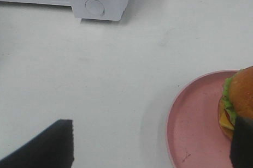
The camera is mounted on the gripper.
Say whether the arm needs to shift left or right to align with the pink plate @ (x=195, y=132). Right.
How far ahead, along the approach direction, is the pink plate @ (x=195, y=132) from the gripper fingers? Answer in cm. 22.5cm.
